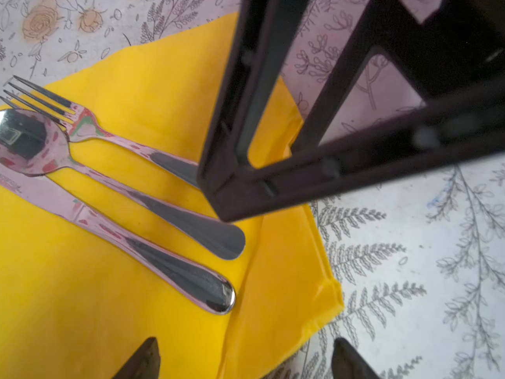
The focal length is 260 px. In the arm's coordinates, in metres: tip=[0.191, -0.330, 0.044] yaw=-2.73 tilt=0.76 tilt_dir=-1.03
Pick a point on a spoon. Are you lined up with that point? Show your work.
Spoon: at (25, 139)
Spot straight below the gripper: (252, 337)
Offset right in the picture ≈ -0.127 m
Offset up in the picture ≈ 0.097 m
Picture right, in the arm's axes = (cos(yaw), sin(yaw)) = (cos(-2.73), sin(-2.73)) = (-0.916, -0.400)
Picture up, in the arm's axes = (-sin(yaw), cos(yaw)) = (0.400, -0.916)
Move = offset right * picture right + offset up * picture up = -0.127 * (-0.916, -0.400) + 0.097 * (0.400, -0.916) = (0.155, -0.038) m
Target = tip + move = (0.191, -0.330) + (0.155, -0.038) = (0.346, -0.368) m
Length of the move = sqrt(0.155^2 + (-0.038)^2) = 0.160 m
Lined up (within 0.02 m)? 0.160 >= 0.02, so no
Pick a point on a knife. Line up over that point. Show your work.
Knife: at (199, 283)
Spot straight below the gripper: (252, 337)
Offset right in the picture ≈ -0.027 m
Offset up in the picture ≈ 0.023 m
Picture right, in the arm's axes = (cos(yaw), sin(yaw)) = (cos(-2.73), sin(-2.73)) = (-0.916, -0.400)
Picture up, in the arm's axes = (-sin(yaw), cos(yaw)) = (0.400, -0.916)
Move = offset right * picture right + offset up * picture up = -0.027 * (-0.916, -0.400) + 0.023 * (0.400, -0.916) = (0.034, -0.010) m
Target = tip + move = (0.191, -0.330) + (0.034, -0.010) = (0.225, -0.340) m
Length of the move = sqrt(0.034^2 + (-0.010)^2) = 0.035 m
Lined up before the move (within 0.02 m)? 0.035 >= 0.02, so no
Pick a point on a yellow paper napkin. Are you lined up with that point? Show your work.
Yellow paper napkin: at (69, 304)
Spot straight below the gripper: (252, 337)
Offset right in the picture ≈ -0.097 m
Offset up in the picture ≈ 0.014 m
Picture right, in the arm's axes = (cos(yaw), sin(yaw)) = (cos(-2.73), sin(-2.73)) = (-0.916, -0.400)
Picture up, in the arm's axes = (-sin(yaw), cos(yaw)) = (0.400, -0.916)
Move = offset right * picture right + offset up * picture up = -0.097 * (-0.916, -0.400) + 0.014 * (0.400, -0.916) = (0.094, 0.026) m
Target = tip + move = (0.191, -0.330) + (0.094, 0.026) = (0.285, -0.304) m
Length of the move = sqrt(0.094^2 + 0.026^2) = 0.098 m
Lined up (within 0.02 m)? 0.098 >= 0.02, so no
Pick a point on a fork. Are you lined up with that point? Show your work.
Fork: at (82, 130)
Spot straight below the gripper: (252, 337)
Offset right in the picture ≈ -0.104 m
Offset up in the picture ≈ 0.109 m
Picture right, in the arm's axes = (cos(yaw), sin(yaw)) = (cos(-2.73), sin(-2.73)) = (-0.916, -0.400)
Picture up, in the arm's axes = (-sin(yaw), cos(yaw)) = (0.400, -0.916)
Move = offset right * picture right + offset up * picture up = -0.104 * (-0.916, -0.400) + 0.109 * (0.400, -0.916) = (0.139, -0.058) m
Target = tip + move = (0.191, -0.330) + (0.139, -0.058) = (0.330, -0.388) m
Length of the move = sqrt(0.139^2 + (-0.058)^2) = 0.151 m
Lined up (within 0.02 m)? 0.151 >= 0.02, so no
